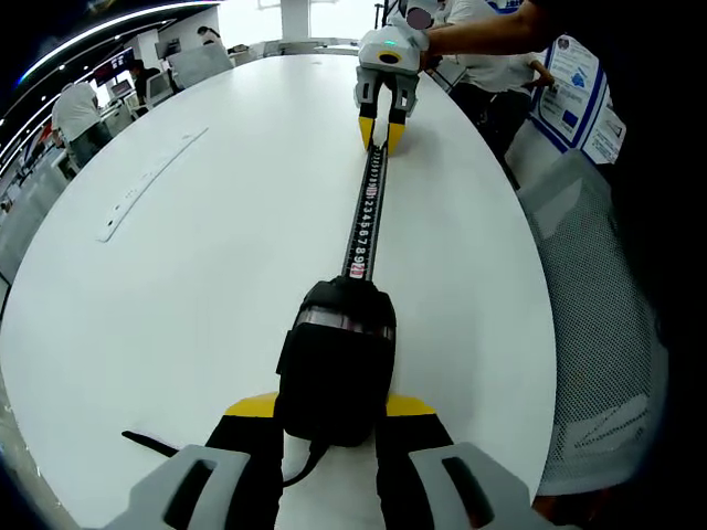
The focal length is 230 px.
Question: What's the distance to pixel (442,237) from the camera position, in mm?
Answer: I'd say 225 millimeters.

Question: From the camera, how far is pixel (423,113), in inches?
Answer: It's 16.5 inches away.

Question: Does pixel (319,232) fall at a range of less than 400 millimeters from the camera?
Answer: Yes

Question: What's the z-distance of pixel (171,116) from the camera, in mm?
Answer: Roughly 431 millimeters.

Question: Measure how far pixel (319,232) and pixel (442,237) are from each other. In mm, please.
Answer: Roughly 126 millimeters.

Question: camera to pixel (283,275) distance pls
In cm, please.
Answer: That's 19.4 centimeters.

